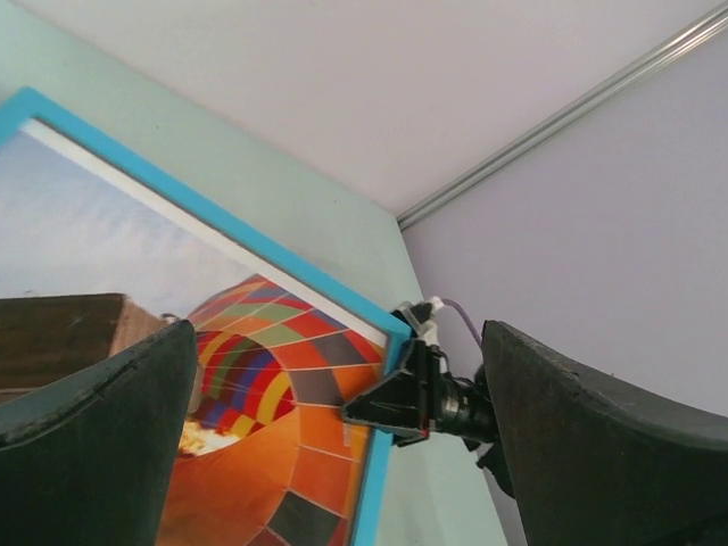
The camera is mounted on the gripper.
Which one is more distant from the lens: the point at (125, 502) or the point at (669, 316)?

My answer is the point at (669, 316).

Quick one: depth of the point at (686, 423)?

The camera is 7.4 cm from the point at (686, 423).

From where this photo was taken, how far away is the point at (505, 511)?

That's 86.6 cm.

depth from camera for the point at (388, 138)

Roughly 89.3 cm from the viewpoint.

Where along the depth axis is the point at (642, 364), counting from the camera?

80.7 cm or so.

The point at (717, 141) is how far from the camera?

Somewhere near 81.8 cm.

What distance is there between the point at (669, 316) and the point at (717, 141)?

They're about 29.9 cm apart.

